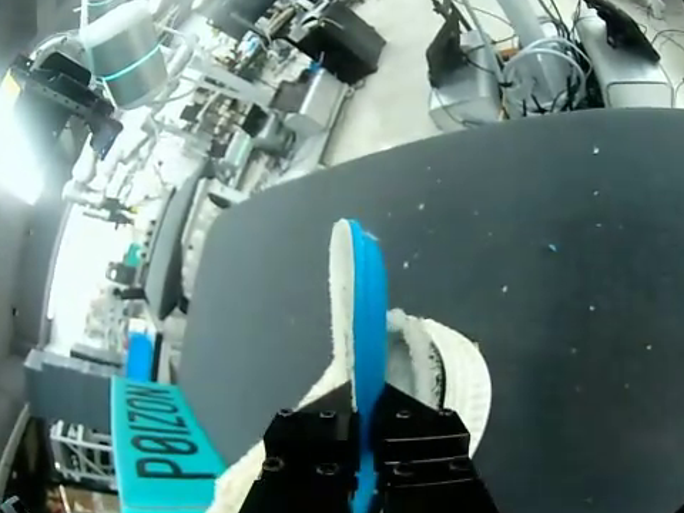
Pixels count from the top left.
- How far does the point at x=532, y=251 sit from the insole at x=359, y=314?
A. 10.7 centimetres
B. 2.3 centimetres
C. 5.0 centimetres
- A
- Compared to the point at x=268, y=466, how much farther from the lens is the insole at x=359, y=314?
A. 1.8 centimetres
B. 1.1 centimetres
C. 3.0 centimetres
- C
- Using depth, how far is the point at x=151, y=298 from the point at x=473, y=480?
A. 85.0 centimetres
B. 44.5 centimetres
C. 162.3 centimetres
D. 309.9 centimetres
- C
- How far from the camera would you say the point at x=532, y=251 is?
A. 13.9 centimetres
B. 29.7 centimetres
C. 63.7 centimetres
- A
